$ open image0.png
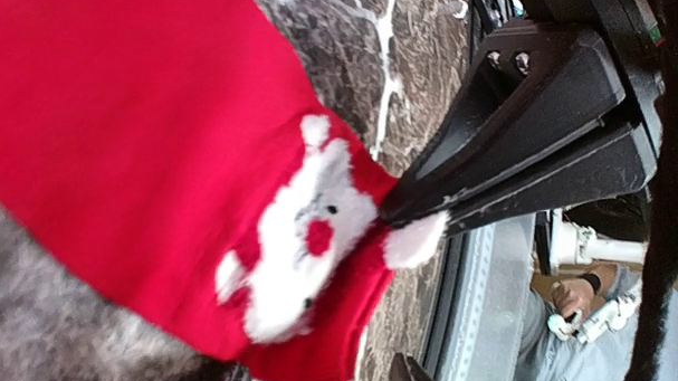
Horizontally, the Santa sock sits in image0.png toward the left.
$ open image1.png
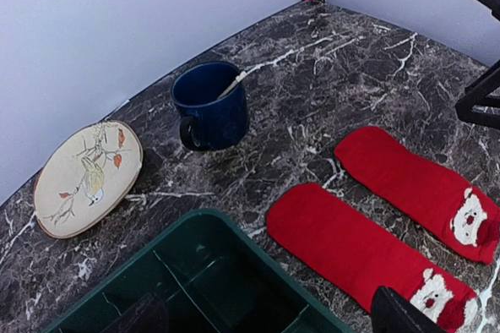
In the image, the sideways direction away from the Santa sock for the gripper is left.
